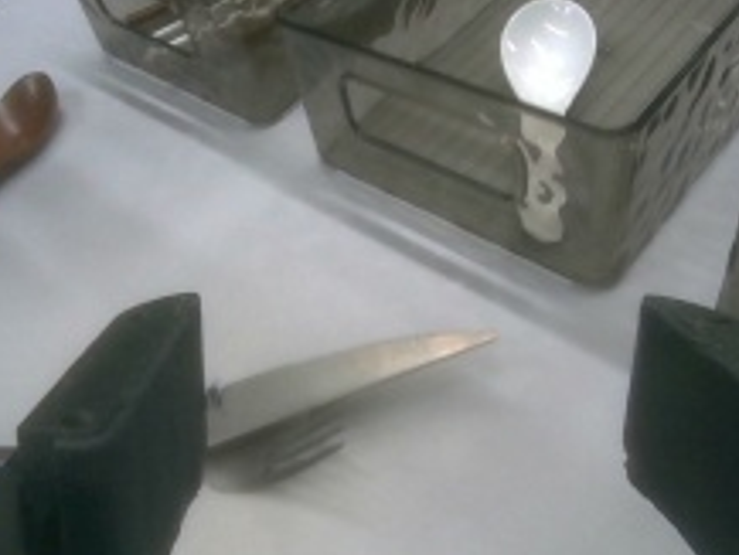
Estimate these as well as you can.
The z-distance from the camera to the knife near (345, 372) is 247 mm.
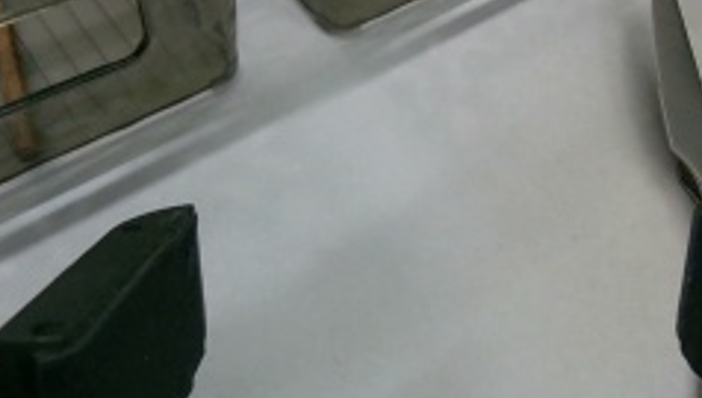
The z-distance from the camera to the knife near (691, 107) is 233 mm.
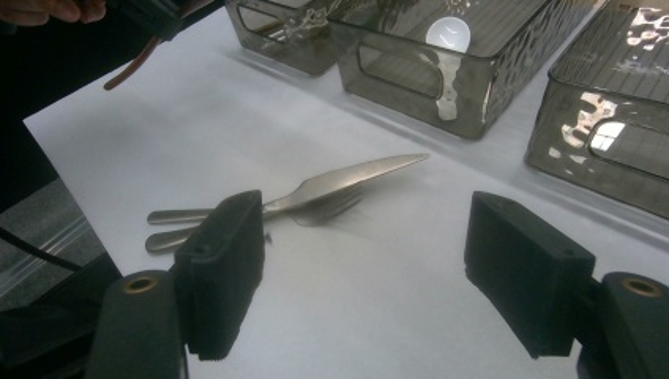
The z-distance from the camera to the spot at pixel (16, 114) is 1055 mm.
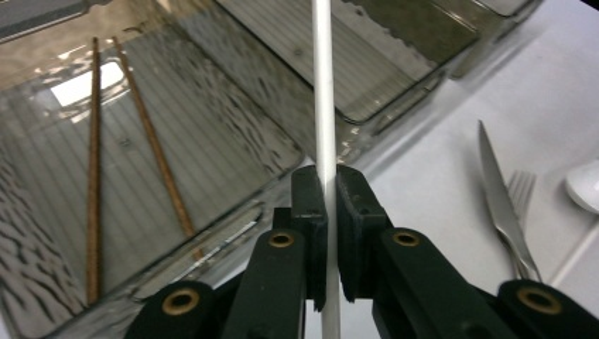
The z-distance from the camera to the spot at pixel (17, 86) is 266 mm.
